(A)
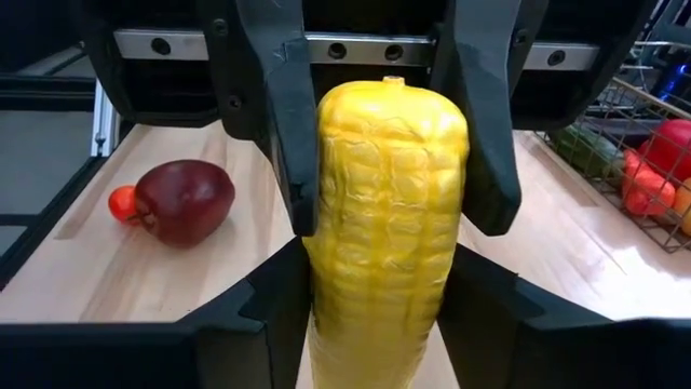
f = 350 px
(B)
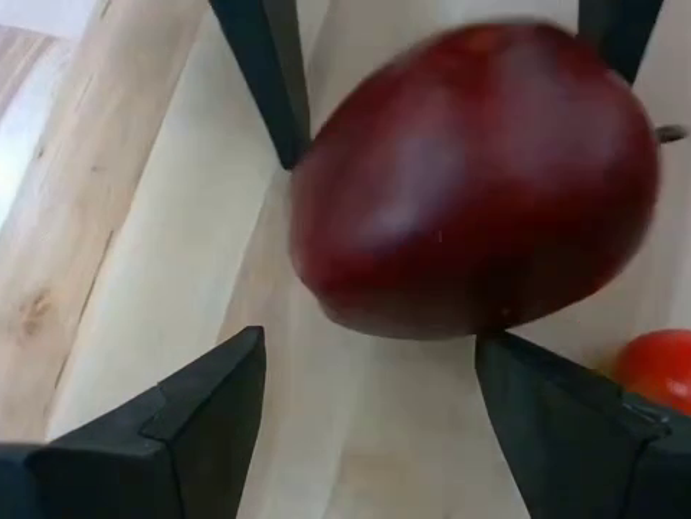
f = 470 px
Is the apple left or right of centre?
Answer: right
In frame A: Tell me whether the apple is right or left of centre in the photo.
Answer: left
